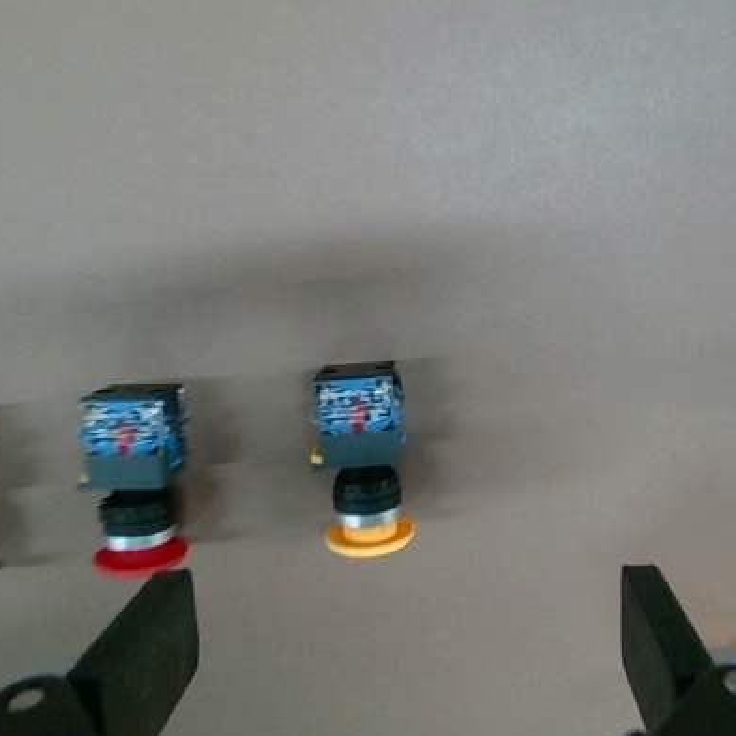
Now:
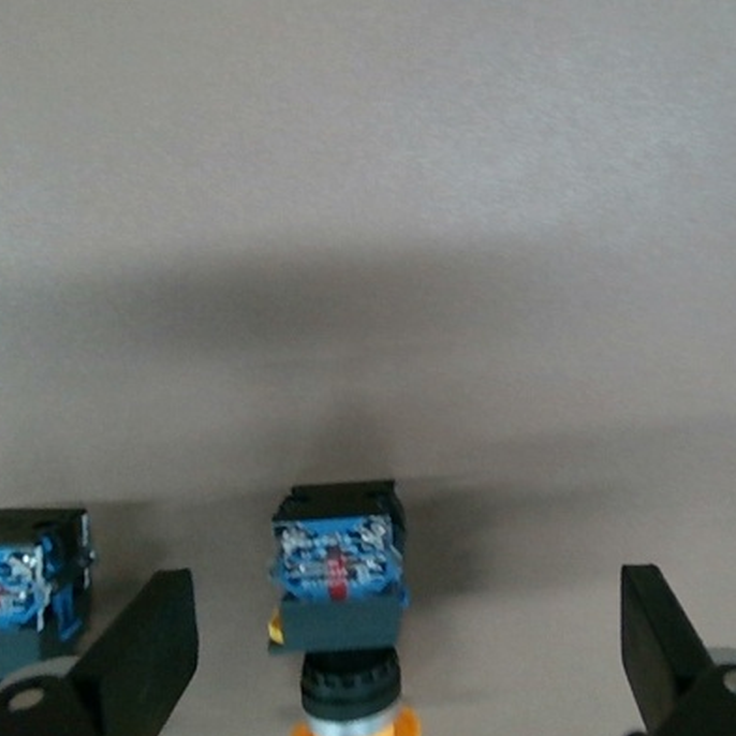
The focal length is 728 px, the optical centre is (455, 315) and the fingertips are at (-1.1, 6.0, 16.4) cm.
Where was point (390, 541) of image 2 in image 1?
[393, 395]
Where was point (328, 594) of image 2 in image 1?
[351, 429]
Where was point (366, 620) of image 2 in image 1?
[377, 447]
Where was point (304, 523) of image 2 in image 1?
[334, 382]
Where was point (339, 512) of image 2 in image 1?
[358, 376]
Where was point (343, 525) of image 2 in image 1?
[361, 383]
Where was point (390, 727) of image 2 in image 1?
[394, 522]
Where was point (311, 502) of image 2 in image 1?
[338, 372]
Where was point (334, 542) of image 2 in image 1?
[355, 394]
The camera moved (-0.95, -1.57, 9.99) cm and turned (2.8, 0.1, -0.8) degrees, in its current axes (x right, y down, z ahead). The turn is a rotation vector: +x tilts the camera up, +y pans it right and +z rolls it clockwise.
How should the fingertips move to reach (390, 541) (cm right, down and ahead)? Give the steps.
Match in image 1: (393, 395)
Lens distortion: small
Without the rotation = (393, 395) rotated by (-2.8, -0.1, 0.8) degrees = (390, 430)
Disparity in y = 430 - 541 = -111 px
Pixels from centre = 430 - 315 = 115 px
Depth = (focal length * move down - pixels from centre * move ahead) / disparity = (728 * (-1.57) - 115 * 9.99) / (-111) = (-1142.96 - 1148.85) / (-111) = -2291.81 / (-111) = 20.6 cm
Right of the camera = (x - centre x) * depth / focal length = (390 - 455) * 20.6 / 728 = -1.8 cm
Down from the camera = (y - centre y) * depth / focal length = (541 - 315) * 20.6 / 728 = 6.4 cm
Offset = (right, down, depth) - fingertips = (-1.8, 6.4, 20.6) - (-1.1, 6.0, 16.4) = (-0.7, 0.4, 4.2) cm
Would closing now pinch that exact spot? no
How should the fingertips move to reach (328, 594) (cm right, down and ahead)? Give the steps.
Match in image 1: (351, 429)
Lens distortion: small
Without the rotation = (351, 429) rotated by (-2.8, -0.1, 0.8) degrees = (347, 464)
Disparity in y = 464 - 594 = -130 px
Pixels from centre = 464 - 315 = 149 px
Depth = (focal length * move down - pixels from centre * move ahead) / disparity = (728 * (-1.57) - 149 * 9.99) / (-130) = (-1142.96 - 1488.51) / (-130) = -2631.47 / (-130) = 20.2 cm
Right of the camera = (x - centre x) * depth / focal length = (328 - 455) * 20.2 / 728 = -3.5 cm
Down from the camera = (y - centre y) * depth / focal length = (594 - 315) * 20.2 / 728 = 7.7 cm
Offset = (right, down, depth) - fingertips = (-3.5, 7.7, 20.2) - (-1.1, 6.0, 16.4) = (-2.4, 1.7, 3.8) cm
Would closing now pinch that exact spot? no
